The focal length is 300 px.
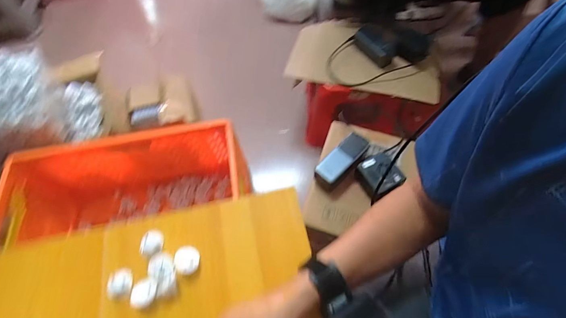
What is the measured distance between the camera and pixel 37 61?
0.804m

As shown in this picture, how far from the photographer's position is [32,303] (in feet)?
1.422

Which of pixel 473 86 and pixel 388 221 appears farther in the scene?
pixel 388 221

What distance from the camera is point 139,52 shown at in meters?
1.562

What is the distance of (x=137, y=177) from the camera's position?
0.926 metres

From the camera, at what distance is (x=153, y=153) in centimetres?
84.1

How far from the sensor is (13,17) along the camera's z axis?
1256 millimetres

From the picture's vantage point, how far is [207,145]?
2.835 feet

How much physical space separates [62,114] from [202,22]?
0.658 meters

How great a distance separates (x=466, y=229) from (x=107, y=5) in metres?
1.672

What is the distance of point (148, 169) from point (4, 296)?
506 mm

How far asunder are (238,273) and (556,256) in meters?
0.351

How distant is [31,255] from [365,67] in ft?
2.755

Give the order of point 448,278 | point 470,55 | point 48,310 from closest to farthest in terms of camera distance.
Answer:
point 448,278
point 48,310
point 470,55

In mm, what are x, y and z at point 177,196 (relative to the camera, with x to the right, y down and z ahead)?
(-340, 120, 958)

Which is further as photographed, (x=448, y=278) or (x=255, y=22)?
(x=255, y=22)

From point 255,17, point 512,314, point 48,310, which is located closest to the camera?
point 512,314

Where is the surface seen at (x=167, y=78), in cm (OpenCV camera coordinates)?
(-53.3, -37.3, 137.2)

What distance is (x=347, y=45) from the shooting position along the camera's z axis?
89.8 centimetres

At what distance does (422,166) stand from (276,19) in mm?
1094

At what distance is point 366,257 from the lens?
379 mm

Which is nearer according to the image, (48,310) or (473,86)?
(473,86)

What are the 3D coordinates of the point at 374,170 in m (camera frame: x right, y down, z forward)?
(0.187, 0.025, 0.618)
